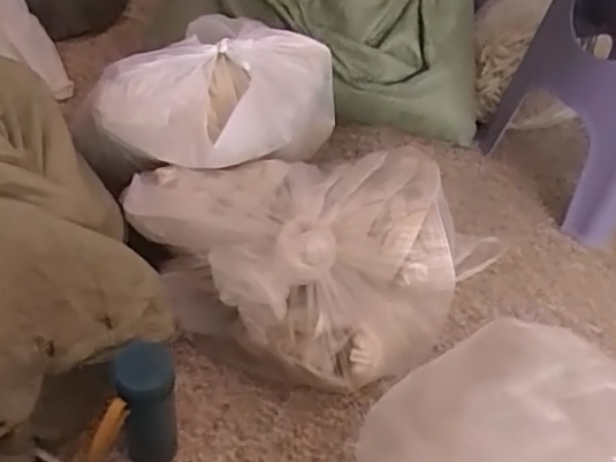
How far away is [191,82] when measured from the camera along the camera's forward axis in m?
0.882

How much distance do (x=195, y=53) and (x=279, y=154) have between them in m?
0.184

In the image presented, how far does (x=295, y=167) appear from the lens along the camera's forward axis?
90.8cm

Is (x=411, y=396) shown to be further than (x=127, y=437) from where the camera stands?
No

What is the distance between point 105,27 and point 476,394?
128.6cm

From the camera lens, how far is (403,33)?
3.711ft

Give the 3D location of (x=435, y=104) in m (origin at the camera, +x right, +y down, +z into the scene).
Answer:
(0.244, -0.244, 1.223)

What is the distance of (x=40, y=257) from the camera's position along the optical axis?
2.367 feet

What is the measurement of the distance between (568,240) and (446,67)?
1.263ft

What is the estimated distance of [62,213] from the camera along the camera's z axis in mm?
746

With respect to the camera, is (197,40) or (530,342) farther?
(197,40)

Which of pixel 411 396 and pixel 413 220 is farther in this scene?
pixel 413 220

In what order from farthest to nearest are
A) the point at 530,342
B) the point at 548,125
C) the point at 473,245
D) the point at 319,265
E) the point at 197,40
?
the point at 548,125 → the point at 473,245 → the point at 197,40 → the point at 319,265 → the point at 530,342

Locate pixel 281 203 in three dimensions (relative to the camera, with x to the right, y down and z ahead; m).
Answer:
(-0.036, -0.038, 0.855)

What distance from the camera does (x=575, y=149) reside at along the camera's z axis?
1.328m

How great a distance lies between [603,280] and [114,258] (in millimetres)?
834

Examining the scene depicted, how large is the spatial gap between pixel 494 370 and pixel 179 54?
0.574 meters

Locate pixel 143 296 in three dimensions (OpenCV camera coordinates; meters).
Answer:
(-0.204, 0.081, 0.787)

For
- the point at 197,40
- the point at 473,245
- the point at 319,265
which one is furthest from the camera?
the point at 473,245

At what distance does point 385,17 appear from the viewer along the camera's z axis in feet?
3.625

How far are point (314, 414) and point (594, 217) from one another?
0.624 m

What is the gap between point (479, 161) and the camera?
1273 mm

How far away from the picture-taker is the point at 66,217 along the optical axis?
29.42 inches
